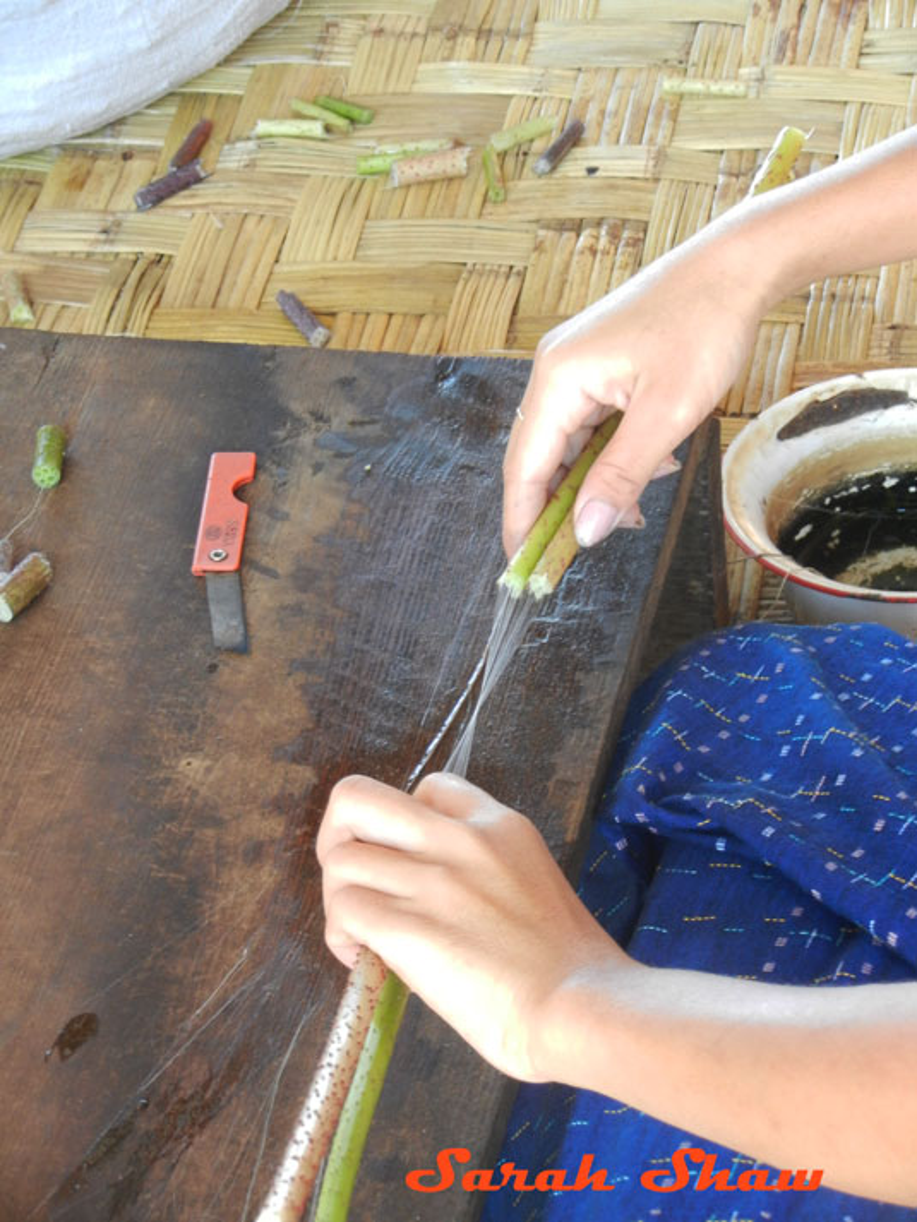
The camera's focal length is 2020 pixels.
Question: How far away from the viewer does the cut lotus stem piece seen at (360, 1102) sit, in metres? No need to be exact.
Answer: 0.85 m

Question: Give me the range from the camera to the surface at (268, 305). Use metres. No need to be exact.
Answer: 1.68 m

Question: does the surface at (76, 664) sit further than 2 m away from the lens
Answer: no

